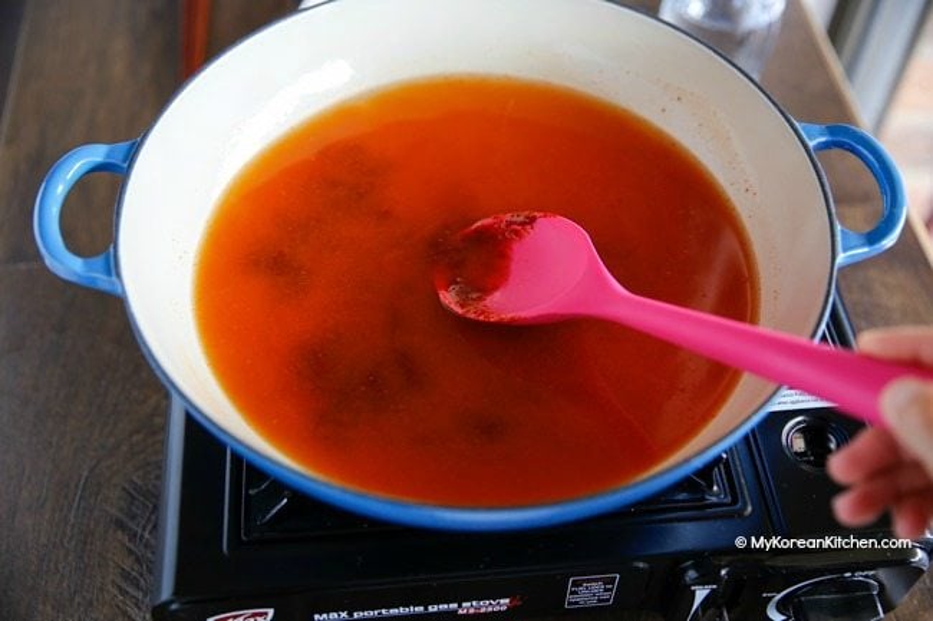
Not the length, the width: how wide is the red-orange broth?
1: 253 millimetres
2: 115 millimetres
1: 253 millimetres
